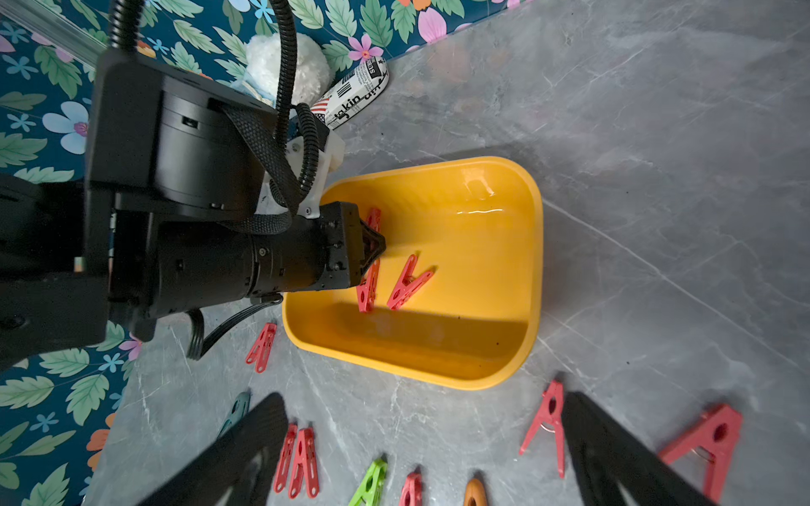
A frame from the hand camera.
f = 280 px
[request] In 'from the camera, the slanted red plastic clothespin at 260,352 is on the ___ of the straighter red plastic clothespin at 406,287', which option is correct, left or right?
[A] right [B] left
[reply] B
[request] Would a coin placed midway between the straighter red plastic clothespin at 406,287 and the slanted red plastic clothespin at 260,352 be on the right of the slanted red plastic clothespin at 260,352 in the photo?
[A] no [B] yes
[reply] B
